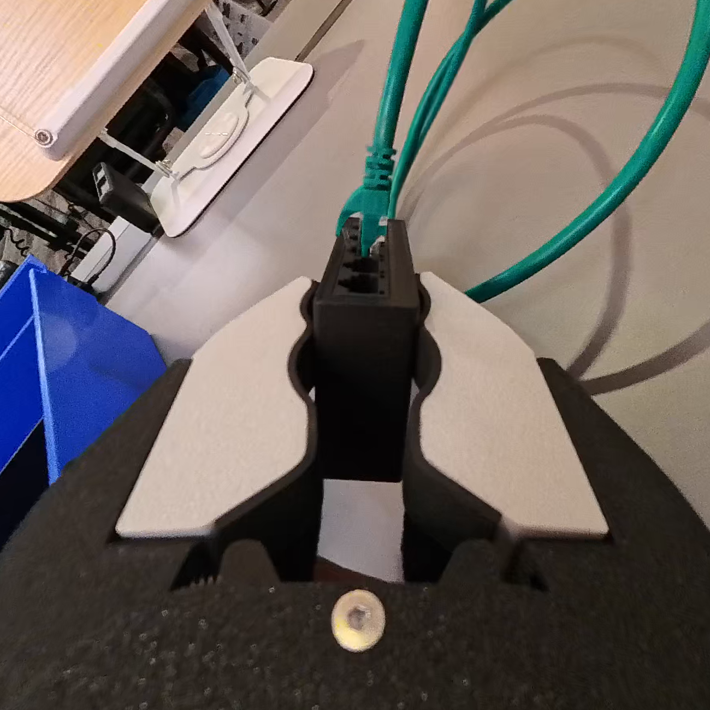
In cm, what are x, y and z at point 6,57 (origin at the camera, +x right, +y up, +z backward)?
(-26.3, 22.8, -31.7)

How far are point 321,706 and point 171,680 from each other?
0.016 m

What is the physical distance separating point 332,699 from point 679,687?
0.114ft

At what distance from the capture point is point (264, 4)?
3026 millimetres

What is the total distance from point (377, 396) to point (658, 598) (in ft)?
0.206

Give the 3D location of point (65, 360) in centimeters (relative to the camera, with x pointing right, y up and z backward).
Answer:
(-14.4, 0.0, -22.4)

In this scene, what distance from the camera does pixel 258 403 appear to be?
0.084 metres

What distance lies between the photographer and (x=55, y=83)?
326 millimetres

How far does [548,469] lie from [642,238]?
0.141 metres

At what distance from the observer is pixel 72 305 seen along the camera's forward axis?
0.978 ft

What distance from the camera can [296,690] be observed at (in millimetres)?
48

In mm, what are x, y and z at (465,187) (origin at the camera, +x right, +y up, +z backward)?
(61, 95, -233)

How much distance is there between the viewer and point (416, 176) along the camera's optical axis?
26.0 centimetres

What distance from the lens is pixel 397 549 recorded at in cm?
18.1

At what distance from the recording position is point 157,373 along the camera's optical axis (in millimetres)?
318

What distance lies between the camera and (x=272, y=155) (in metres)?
0.393
